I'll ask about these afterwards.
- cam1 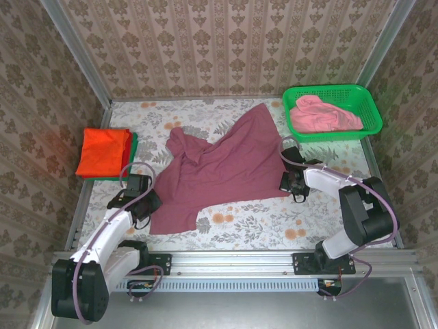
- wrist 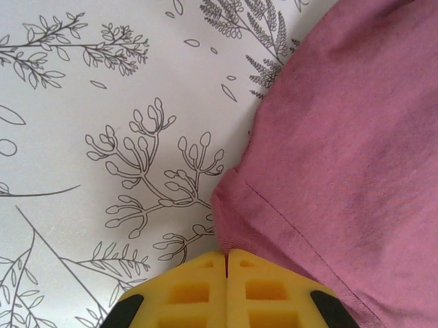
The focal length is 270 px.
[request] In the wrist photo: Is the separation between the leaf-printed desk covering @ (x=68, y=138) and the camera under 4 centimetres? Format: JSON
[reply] {"estimate": false}
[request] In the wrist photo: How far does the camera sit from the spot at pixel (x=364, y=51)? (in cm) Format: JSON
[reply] {"estimate_cm": 11.4}
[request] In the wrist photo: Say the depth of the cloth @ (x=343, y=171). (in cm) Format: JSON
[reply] {"estimate_cm": 11.9}
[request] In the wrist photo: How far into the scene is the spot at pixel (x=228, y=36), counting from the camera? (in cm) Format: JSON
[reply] {"estimate_cm": 10.8}
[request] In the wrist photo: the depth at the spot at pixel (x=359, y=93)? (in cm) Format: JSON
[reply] {"estimate_cm": 11.6}
